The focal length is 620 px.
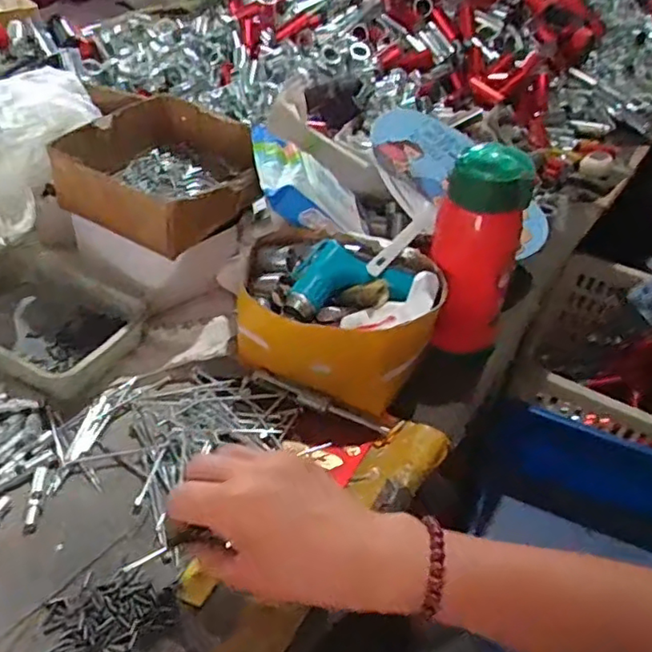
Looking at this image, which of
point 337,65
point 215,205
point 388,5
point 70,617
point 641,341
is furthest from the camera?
point 641,341

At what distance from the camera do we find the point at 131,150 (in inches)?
27.27

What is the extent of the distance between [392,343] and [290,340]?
85mm

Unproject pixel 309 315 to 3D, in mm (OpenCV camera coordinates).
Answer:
(-14, -9, 544)

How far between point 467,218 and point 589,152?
2.324ft

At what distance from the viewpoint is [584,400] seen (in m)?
1.083

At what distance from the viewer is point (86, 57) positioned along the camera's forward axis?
3.135 ft

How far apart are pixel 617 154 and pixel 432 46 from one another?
1.307 feet

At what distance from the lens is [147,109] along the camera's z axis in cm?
68.6

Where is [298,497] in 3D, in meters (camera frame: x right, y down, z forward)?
(-0.016, 0.099, 0.356)

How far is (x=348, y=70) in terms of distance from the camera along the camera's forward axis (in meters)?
1.004

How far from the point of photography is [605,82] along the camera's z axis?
1438 mm

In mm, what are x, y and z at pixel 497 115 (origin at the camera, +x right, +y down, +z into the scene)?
(249, -304, 910)

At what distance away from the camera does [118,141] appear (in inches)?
26.48

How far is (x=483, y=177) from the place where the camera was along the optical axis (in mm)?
539

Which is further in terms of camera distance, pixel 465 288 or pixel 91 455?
pixel 465 288

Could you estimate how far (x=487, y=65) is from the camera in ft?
4.003

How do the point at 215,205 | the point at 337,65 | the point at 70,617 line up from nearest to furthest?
the point at 70,617 → the point at 215,205 → the point at 337,65

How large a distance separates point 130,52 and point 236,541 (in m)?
0.879

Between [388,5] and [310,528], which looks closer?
[310,528]

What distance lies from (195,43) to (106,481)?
0.942m

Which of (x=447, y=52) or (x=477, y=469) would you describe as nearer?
(x=477, y=469)

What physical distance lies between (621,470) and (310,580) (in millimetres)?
892
